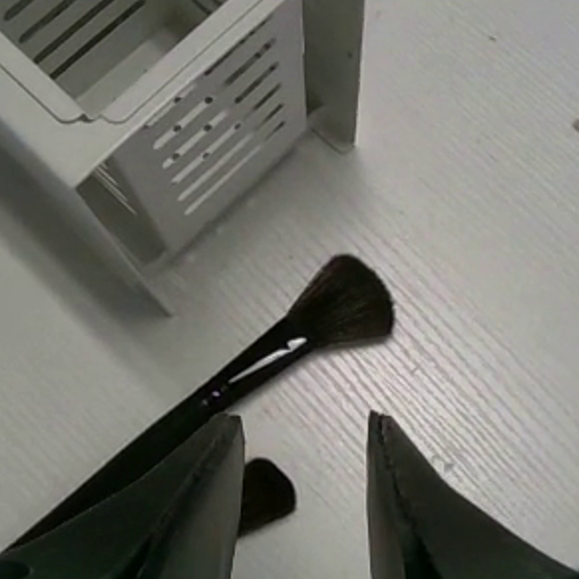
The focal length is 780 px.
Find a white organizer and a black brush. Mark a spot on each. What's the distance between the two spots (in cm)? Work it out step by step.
White organizer: pixel (148, 18), depth ≈ 30.8 cm
Black brush: pixel (267, 486), depth ≈ 30.0 cm
Gap across the image ≈ 19.0 cm
Depth gap = 30.8 − 30.0 = 0.8 cm
Distance = √(gap across the image² + depth gap²) = √(19.0² + 0.8²) = 19.0 cm
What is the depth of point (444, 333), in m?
0.319
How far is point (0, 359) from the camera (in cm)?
31.6
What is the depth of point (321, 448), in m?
0.309
